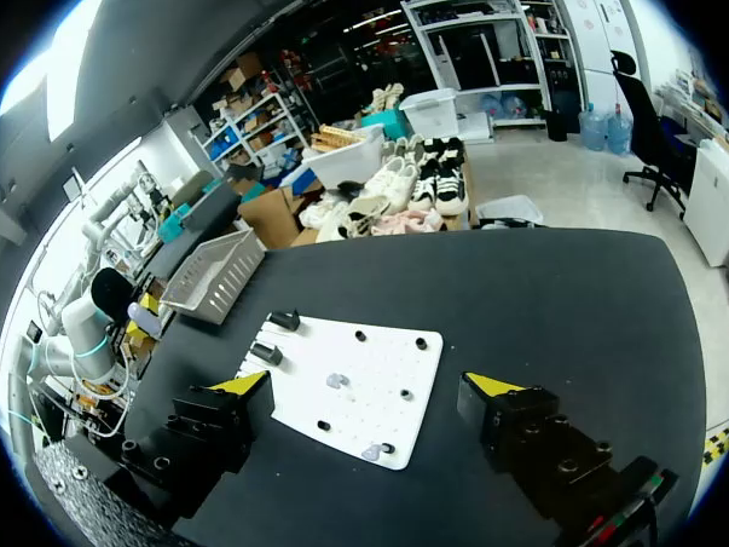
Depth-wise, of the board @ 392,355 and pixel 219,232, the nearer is the board @ 392,355.
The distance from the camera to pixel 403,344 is 28.7 centimetres.
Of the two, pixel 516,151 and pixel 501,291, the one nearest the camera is pixel 501,291.
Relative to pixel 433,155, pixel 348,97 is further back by 220.3 centimetres.
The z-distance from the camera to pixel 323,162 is 121.7 centimetres.
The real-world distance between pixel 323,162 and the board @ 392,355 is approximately 117.2 centimetres.
